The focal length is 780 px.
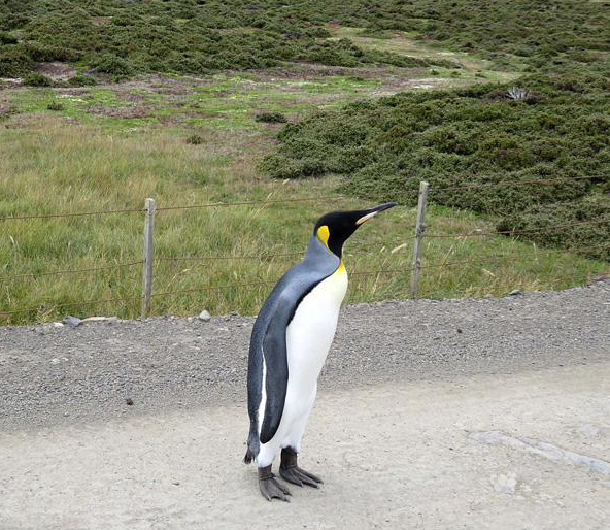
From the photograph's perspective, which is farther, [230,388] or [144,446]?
[230,388]

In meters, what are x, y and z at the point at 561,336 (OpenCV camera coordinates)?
(2.45, 0.68, 7.41)

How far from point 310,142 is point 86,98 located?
792cm

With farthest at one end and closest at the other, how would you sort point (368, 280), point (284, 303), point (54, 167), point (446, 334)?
point (54, 167)
point (368, 280)
point (446, 334)
point (284, 303)

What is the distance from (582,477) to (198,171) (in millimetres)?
11033

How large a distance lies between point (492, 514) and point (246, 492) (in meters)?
1.40

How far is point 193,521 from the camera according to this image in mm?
4128

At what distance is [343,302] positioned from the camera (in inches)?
324

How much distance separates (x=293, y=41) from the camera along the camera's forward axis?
35948mm

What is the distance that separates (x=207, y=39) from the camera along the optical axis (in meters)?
32.3

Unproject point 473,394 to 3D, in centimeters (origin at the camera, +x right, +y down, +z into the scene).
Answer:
(132, 101, 606)

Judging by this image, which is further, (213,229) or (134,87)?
(134,87)

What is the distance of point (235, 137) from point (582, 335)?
12.4 m

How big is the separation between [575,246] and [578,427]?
6479 millimetres

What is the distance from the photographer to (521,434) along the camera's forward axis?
213 inches

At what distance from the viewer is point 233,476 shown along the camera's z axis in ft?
15.1

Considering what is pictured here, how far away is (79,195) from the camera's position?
11.6 metres

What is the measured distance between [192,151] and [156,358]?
10.5 meters

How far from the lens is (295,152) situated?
651 inches

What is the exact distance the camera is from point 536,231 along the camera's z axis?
464 inches

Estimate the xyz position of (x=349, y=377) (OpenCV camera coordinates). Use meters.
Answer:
(0.36, 0.91, 6.26)

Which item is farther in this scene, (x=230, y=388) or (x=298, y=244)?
(x=298, y=244)

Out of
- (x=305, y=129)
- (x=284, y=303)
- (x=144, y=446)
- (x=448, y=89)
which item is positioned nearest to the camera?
(x=284, y=303)
